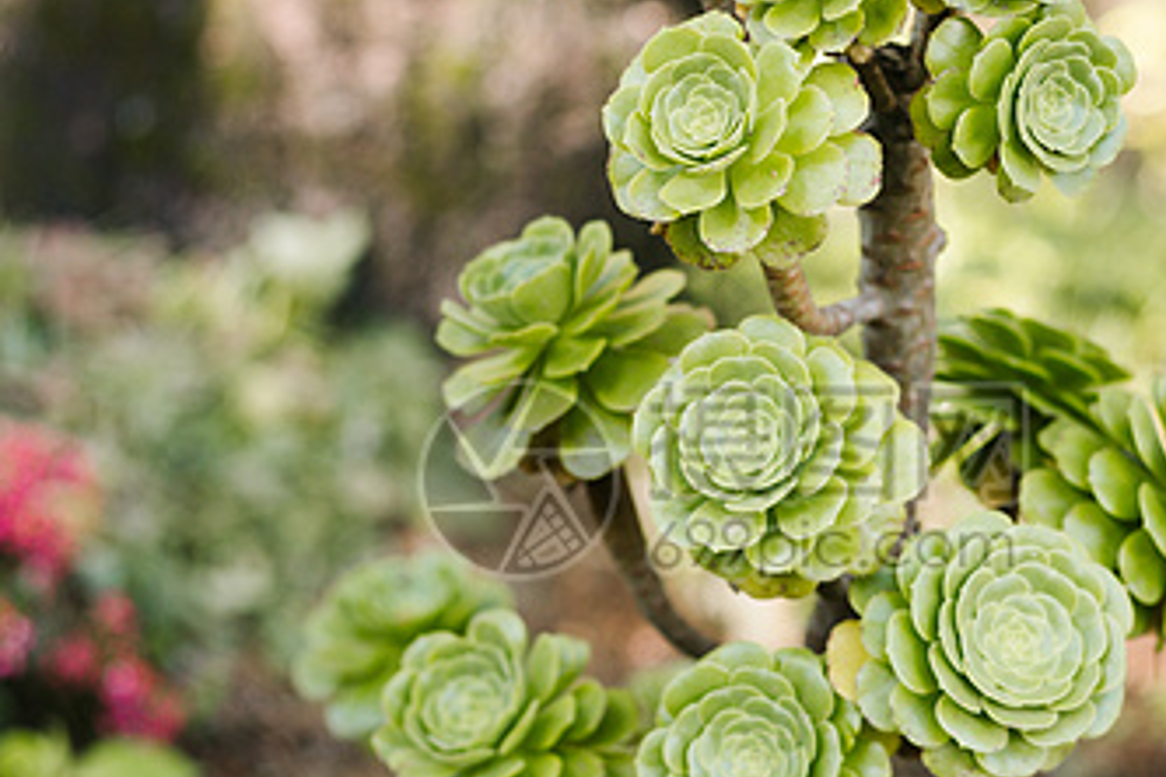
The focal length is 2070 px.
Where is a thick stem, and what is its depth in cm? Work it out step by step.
Location: (901, 250)
Endpoints: (877, 57), (919, 425)
Size in the image = sqrt((919 - 877)^2 + (425 - 57)^2) = 370 px
Physical size ≈ 13.4 cm
Distance = focal length * physical size / size in the image = 2070 * 13.4 / 370 = 75.0 cm
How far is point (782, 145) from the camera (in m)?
0.639
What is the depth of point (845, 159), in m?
0.644
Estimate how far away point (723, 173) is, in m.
0.635
